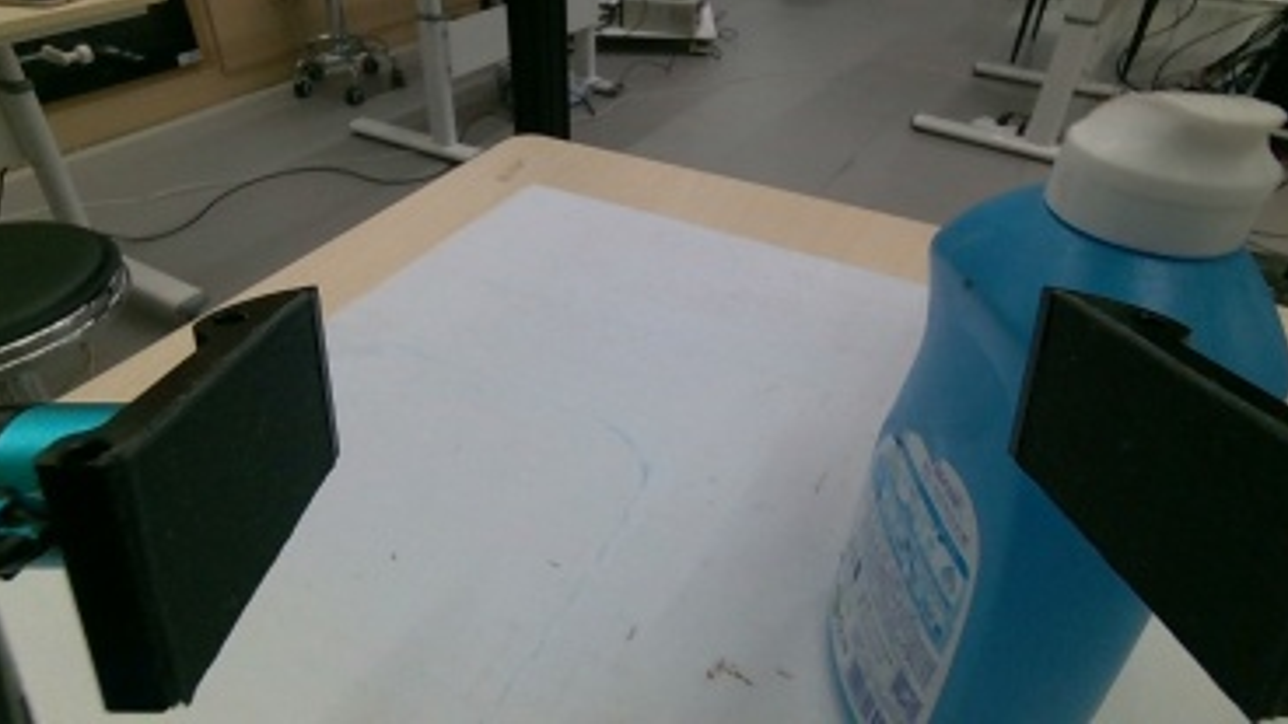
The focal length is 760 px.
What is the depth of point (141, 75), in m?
2.262
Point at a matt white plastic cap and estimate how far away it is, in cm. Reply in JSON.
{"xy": [1167, 169], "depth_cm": 13.2}
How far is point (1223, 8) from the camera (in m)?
3.204
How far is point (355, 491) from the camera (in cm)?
31.0
